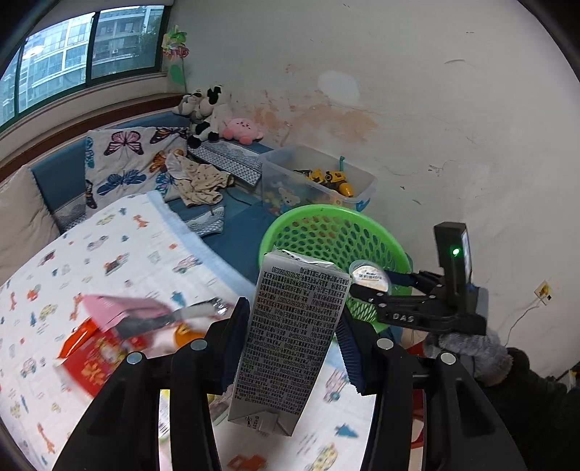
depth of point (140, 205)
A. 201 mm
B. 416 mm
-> B
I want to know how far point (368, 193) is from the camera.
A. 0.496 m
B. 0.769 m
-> B
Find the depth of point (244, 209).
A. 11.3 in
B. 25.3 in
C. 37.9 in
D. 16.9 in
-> C
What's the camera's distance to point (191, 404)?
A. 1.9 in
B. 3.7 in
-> A
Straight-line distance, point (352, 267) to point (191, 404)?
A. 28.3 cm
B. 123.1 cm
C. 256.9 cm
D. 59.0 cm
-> A
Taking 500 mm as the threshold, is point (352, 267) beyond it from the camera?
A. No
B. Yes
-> A
